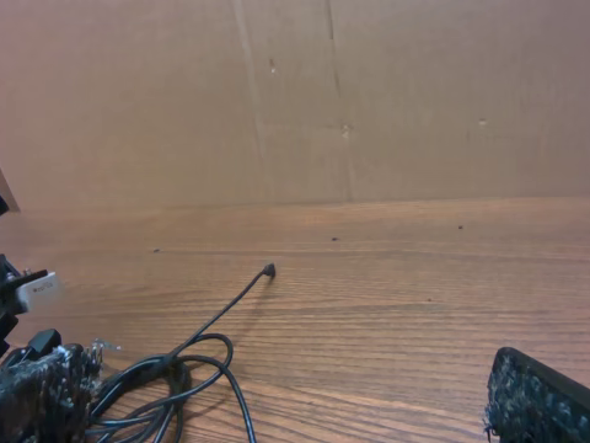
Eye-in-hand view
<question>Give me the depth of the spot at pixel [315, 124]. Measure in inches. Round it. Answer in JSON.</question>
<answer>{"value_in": 24}</answer>
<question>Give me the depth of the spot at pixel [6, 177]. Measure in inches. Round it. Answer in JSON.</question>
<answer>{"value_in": 36}</answer>
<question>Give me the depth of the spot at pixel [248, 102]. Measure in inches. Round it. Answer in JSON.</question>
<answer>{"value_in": 25}</answer>
